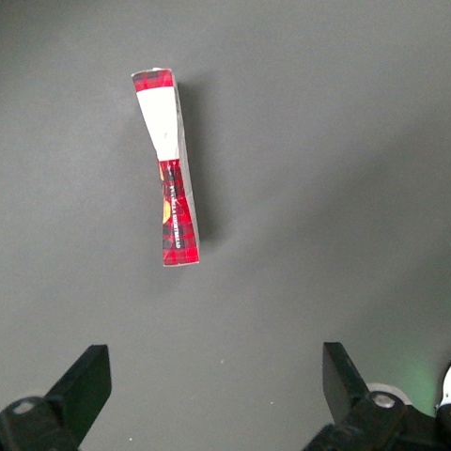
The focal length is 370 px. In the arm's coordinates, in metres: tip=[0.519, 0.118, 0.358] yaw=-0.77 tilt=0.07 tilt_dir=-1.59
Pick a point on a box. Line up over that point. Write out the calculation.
Box: at (172, 179)
Going straight down, the gripper lands at: (218, 213)
Offset right in the picture ≈ -0.046 m
Offset up in the picture ≈ 0.056 m
Picture right, in the arm's axes = (cos(yaw), sin(yaw)) = (cos(-0.77), sin(-0.77)) = (0.718, -0.696)
Picture up, in the arm's axes = (-sin(yaw), cos(yaw)) = (0.696, 0.718)
Move = offset right × picture right + offset up × picture up = -0.046 × (0.718, -0.696) + 0.056 × (0.696, 0.718) = (0.006, 0.072) m
Target = tip + move = (0.519, 0.118) + (0.006, 0.072) = (0.525, 0.190) m
Distance to move = √(0.006² + 0.072²) = 0.072 m
Lined up before moving (within 0.02 m)? 0.072 ≥ 0.02, so no
